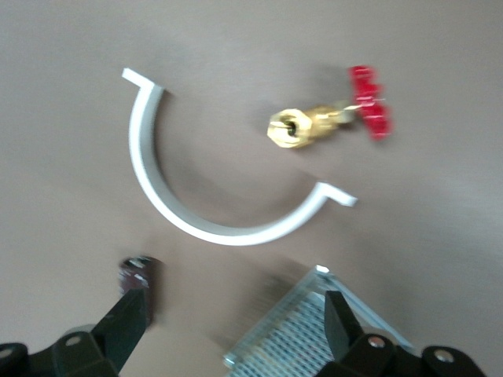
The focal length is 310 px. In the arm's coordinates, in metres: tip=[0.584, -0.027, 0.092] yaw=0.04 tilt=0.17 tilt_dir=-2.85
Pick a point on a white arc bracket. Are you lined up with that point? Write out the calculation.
White arc bracket: pixel (142, 122)
Spot straight below the gripper: (261, 249)
Offset right in the image ≈ -0.090 m
Offset up in the image ≈ 0.108 m
Image right, in the arm's axes = (cos(yaw), sin(yaw)) = (cos(0.04), sin(0.04)) = (0.999, 0.040)
Image up, in the arm's axes = (-sin(yaw), cos(yaw)) = (-0.040, 0.999)
Move = offset right * image right + offset up * image up = -0.090 * (0.999, 0.040) + 0.108 * (-0.040, 0.999) = (-0.094, 0.104) m
Goal = tip + move = (0.584, -0.027) + (-0.094, 0.104) = (0.490, 0.077) m
Length of the move = sqrt((-0.094)^2 + 0.104^2) = 0.140 m
Lined up (within 0.02 m)? 0.140 >= 0.02, so no
